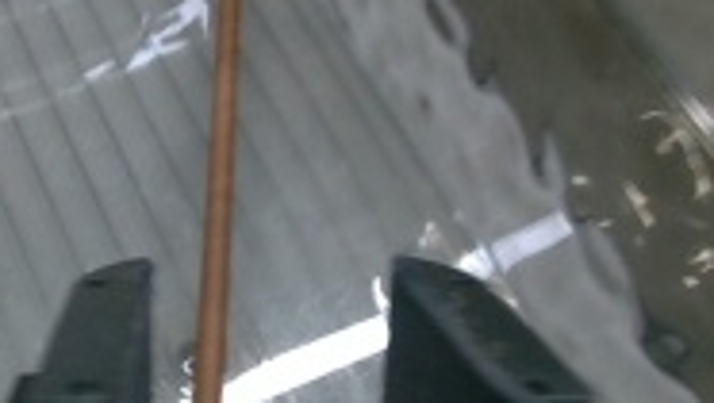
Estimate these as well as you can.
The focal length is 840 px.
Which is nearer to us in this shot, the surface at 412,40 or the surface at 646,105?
the surface at 646,105
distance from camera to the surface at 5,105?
8.0 inches
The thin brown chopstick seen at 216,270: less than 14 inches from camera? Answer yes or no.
yes
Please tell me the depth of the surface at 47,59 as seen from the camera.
8.3 inches
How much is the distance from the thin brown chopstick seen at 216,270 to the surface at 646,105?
3.7 inches
